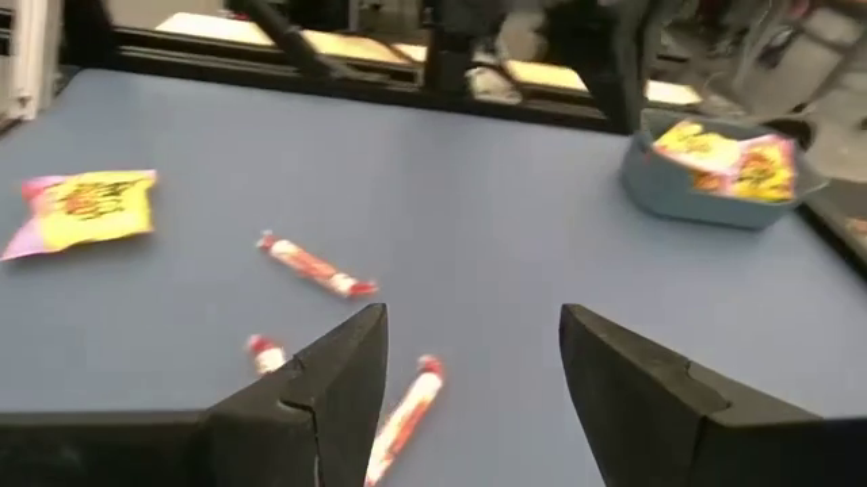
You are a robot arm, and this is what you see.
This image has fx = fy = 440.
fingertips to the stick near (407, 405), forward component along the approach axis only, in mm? 89 mm.
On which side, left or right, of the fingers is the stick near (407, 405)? Left.
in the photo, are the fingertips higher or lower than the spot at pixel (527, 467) Higher.
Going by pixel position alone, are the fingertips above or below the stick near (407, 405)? Above.
